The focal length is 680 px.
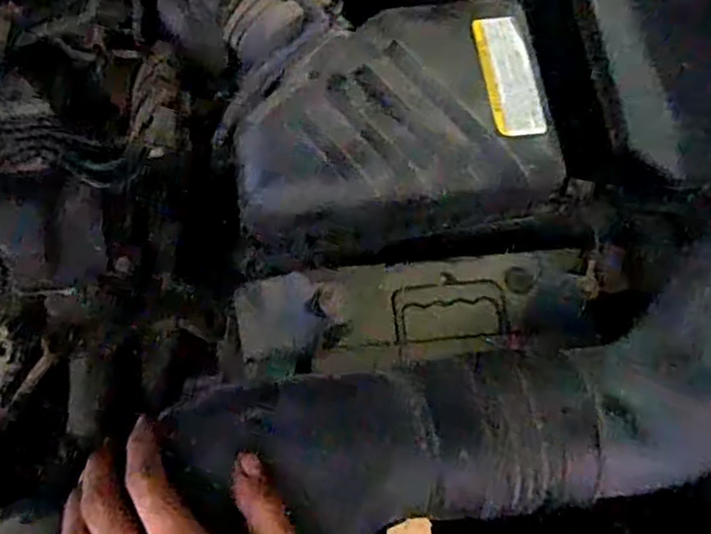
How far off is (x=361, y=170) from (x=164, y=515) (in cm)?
26.5

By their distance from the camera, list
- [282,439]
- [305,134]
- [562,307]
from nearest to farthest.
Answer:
[282,439]
[305,134]
[562,307]

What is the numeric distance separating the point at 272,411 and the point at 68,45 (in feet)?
1.189

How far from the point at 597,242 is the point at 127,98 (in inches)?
15.52

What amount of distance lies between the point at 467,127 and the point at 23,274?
1.196 feet

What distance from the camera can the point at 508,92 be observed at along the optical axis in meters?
0.504

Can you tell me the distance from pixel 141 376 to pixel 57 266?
11.3 cm

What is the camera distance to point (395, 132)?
493mm

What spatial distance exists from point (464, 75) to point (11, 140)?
1.177 ft

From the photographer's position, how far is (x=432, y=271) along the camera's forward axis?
548 mm

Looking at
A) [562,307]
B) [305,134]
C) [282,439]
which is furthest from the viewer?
[562,307]

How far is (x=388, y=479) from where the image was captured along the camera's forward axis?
41.4 centimetres

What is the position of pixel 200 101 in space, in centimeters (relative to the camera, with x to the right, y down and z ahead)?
(-13.6, -14.6, 57.4)

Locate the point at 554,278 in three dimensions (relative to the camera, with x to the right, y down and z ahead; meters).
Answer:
(0.147, 0.006, 0.540)

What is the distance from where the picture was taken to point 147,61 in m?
0.567

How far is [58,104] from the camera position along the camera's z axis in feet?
1.748

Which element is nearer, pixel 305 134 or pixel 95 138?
pixel 305 134

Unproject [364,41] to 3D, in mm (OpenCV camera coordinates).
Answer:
(6, -170, 501)

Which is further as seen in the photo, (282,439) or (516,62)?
(516,62)

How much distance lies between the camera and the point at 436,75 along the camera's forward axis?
502 mm

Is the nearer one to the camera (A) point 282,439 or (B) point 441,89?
(A) point 282,439

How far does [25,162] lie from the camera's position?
19.96 inches

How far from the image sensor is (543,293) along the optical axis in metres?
0.538
